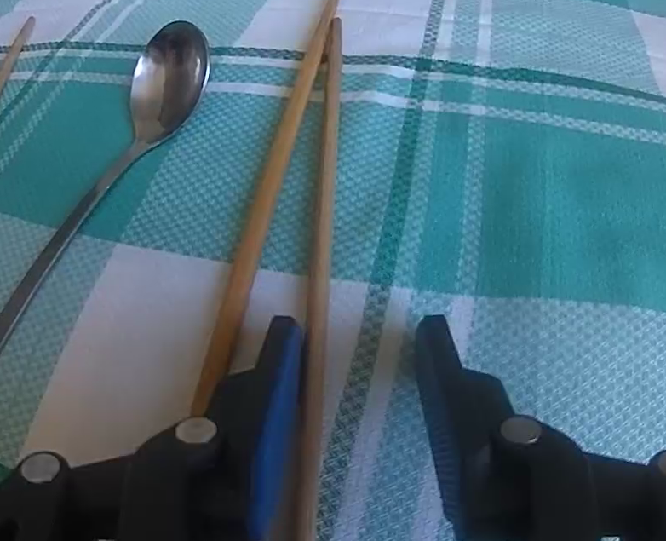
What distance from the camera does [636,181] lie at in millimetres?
148

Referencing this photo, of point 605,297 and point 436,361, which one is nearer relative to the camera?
point 436,361

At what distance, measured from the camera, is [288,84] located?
182 mm

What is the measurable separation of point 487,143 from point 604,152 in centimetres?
4.1

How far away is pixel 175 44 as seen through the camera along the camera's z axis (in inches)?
6.46

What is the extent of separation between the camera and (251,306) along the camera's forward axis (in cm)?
13.6

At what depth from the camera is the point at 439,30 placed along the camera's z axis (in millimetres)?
196

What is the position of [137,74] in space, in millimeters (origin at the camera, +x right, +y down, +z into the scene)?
(-71, -68, 169)

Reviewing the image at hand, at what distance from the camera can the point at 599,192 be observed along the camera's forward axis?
14.6 cm

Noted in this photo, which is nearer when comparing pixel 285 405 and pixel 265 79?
pixel 285 405

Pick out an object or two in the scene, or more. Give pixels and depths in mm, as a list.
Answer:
- teal plaid cloth (578, 158): 155 mm

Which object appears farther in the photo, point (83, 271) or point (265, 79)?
point (265, 79)

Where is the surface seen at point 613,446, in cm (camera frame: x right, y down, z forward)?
(6.6, 4.5, 10.8)

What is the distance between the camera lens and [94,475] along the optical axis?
71 mm

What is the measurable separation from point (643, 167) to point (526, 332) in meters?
0.077

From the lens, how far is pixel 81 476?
0.232 ft

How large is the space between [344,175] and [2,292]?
0.377ft

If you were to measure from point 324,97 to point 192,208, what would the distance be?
0.062 metres
